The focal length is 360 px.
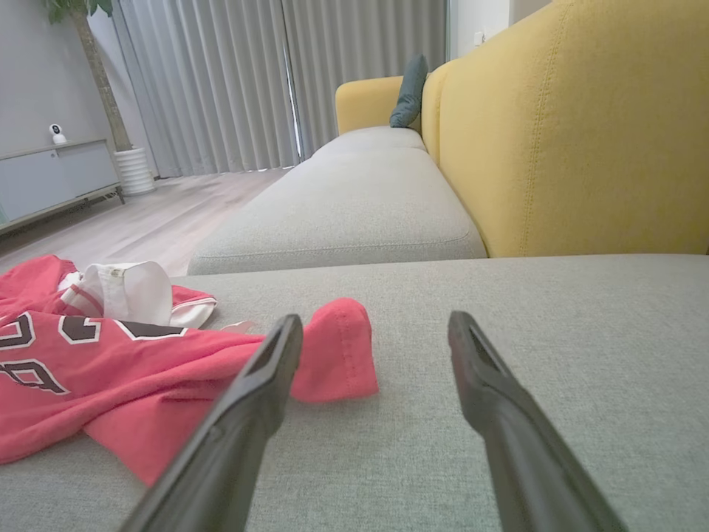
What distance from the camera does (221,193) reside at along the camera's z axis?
9.590 feet

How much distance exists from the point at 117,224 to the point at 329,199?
2176 millimetres

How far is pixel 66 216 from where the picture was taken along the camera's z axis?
2.821m

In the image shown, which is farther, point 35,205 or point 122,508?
point 35,205

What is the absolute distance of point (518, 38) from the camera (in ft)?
1.826

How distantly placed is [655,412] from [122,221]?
2864 millimetres

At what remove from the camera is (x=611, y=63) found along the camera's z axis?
44.2cm

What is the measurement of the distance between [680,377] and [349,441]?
8.65 inches

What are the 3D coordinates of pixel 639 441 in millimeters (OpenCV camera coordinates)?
(157, 96, 183)

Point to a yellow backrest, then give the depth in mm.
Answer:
(598,125), 468 mm

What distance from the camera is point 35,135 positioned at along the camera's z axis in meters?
2.641

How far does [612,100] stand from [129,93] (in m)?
4.265

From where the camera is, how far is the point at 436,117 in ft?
5.184

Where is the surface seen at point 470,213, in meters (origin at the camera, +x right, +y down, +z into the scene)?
(0.258, -0.117, 0.815)

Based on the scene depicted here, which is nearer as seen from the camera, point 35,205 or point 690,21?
point 690,21

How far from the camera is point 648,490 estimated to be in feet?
0.523

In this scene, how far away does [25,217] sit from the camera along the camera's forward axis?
85.95 inches

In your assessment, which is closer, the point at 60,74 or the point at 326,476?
the point at 326,476
